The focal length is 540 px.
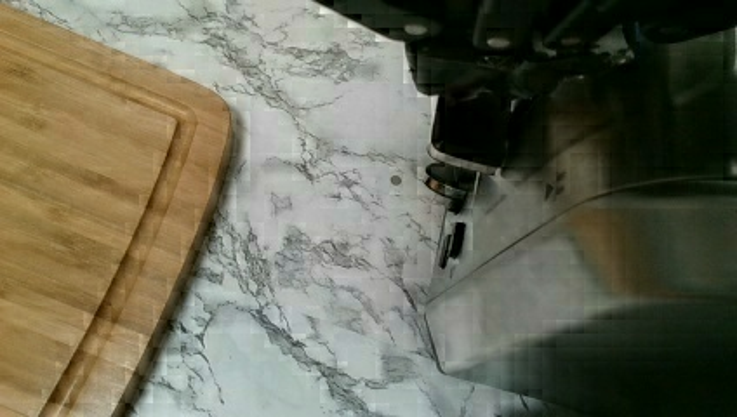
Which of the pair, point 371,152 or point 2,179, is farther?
point 371,152

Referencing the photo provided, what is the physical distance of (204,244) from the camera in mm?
268

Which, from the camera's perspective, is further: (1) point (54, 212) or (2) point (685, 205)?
(1) point (54, 212)

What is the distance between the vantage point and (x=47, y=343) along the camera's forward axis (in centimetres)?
22.3

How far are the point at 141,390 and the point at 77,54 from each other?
0.17 meters

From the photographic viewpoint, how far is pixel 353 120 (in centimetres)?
30.8

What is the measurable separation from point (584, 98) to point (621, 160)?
0.081 ft

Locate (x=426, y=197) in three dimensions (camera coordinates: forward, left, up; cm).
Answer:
(29.8, -2.8, 0.3)

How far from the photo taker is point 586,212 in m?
0.13

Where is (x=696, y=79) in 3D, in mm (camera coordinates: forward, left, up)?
(123, -73, 28)

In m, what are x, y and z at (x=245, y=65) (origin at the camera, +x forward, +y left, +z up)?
(0.309, 0.075, 0.079)

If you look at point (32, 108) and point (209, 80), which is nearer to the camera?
point (32, 108)

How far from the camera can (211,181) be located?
0.26 m

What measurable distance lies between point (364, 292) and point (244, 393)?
0.07 metres

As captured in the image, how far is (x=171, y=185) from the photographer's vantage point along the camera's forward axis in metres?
0.26

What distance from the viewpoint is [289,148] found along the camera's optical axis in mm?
295

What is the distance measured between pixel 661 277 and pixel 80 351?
8.63 inches

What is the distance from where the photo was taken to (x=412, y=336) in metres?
0.27

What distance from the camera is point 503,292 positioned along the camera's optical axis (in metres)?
0.17

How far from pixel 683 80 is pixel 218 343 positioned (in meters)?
0.21

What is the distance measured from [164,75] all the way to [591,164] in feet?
0.73

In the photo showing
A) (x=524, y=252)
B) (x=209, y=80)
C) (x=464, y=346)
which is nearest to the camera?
(x=524, y=252)

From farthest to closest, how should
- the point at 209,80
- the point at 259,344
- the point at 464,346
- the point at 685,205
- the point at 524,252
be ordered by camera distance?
the point at 209,80 > the point at 259,344 > the point at 464,346 > the point at 524,252 > the point at 685,205
